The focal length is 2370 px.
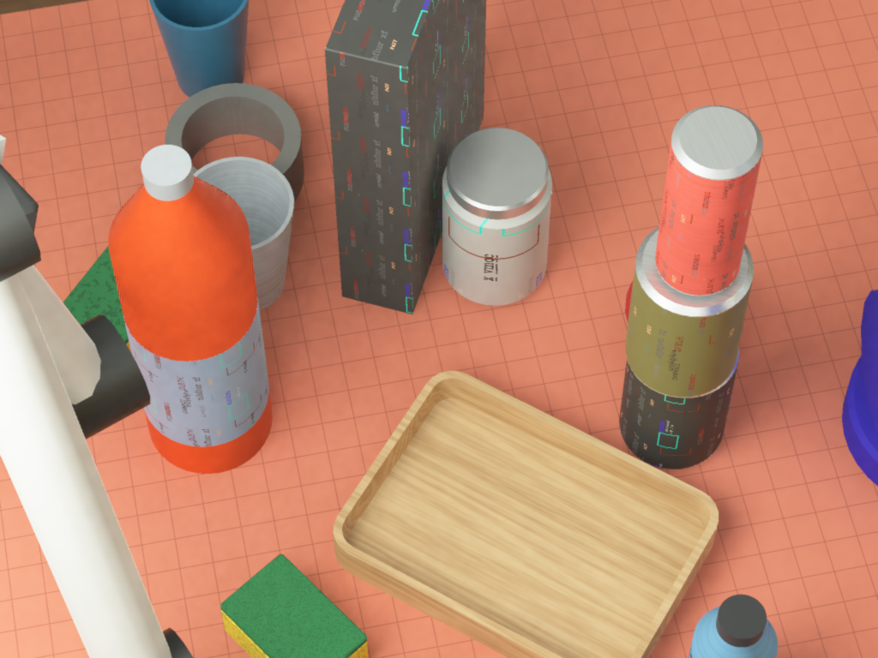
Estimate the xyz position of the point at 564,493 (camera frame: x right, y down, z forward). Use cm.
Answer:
(8.7, 11.4, 164.6)

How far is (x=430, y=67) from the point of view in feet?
5.091

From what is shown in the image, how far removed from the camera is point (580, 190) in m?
1.782

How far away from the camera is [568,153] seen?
1.800m

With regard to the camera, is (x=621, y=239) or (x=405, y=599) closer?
(x=405, y=599)

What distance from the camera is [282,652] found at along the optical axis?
1.544 m

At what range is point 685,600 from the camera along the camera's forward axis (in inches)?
63.29

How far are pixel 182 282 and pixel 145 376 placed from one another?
0.444 feet

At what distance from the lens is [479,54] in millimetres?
1728

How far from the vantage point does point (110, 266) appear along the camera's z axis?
67.62 inches

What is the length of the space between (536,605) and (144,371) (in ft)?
1.006

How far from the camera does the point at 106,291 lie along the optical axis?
170.6cm

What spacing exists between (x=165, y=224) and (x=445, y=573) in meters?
0.338

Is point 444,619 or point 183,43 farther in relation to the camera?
point 183,43

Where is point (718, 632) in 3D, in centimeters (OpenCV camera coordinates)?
(17.3, 18.8, 146.6)

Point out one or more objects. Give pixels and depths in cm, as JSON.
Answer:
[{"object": "cup", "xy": [205, 45], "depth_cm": 175.2}, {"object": "bottle", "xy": [192, 315], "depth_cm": 148.0}]

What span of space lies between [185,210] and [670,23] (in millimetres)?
573
